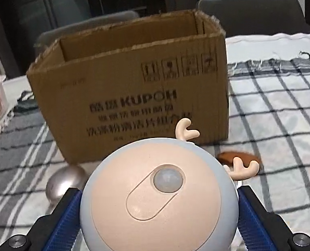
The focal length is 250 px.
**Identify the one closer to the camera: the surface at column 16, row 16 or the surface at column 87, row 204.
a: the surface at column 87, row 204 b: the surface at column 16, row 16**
a

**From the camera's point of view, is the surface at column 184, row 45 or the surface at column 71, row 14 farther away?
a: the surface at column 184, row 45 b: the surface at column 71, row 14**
b

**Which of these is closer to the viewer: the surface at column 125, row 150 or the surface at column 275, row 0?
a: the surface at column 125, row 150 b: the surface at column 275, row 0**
a

